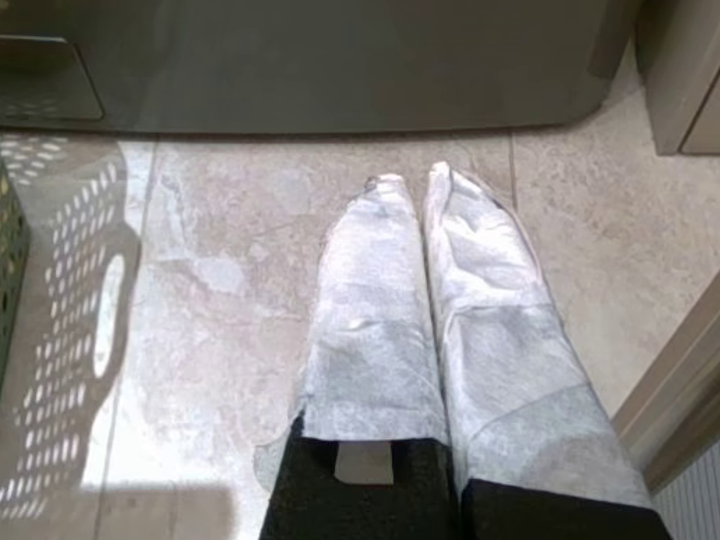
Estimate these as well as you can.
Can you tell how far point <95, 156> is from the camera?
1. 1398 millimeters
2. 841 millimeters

2. 841 millimeters

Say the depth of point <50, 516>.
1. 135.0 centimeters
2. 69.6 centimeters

2. 69.6 centimeters

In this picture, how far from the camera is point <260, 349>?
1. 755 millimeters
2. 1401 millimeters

1. 755 millimeters

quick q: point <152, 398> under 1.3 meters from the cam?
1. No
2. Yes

2. Yes

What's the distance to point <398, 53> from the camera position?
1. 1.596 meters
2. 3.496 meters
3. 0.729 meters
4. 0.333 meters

3. 0.729 meters

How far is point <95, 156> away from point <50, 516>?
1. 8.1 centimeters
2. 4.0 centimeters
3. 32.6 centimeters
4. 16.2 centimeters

3. 32.6 centimeters

